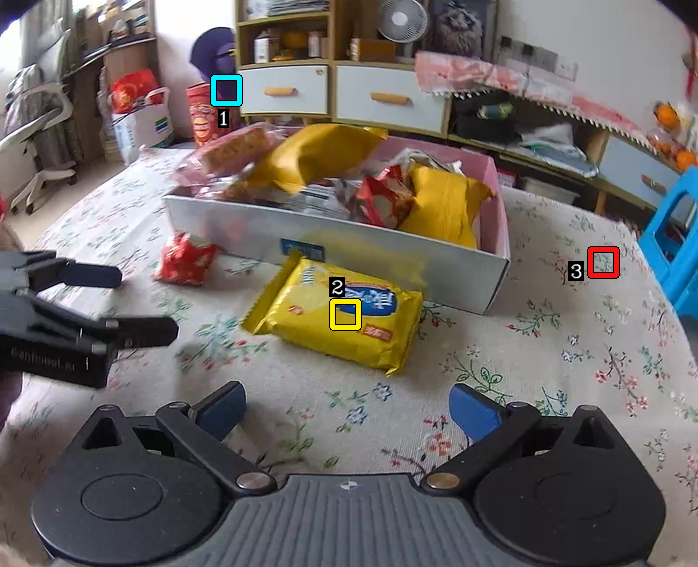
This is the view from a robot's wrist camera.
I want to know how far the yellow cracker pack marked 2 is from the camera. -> 17 cm.
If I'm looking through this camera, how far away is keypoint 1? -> 103 cm.
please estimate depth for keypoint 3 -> 25 cm.
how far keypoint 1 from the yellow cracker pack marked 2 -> 133 cm.
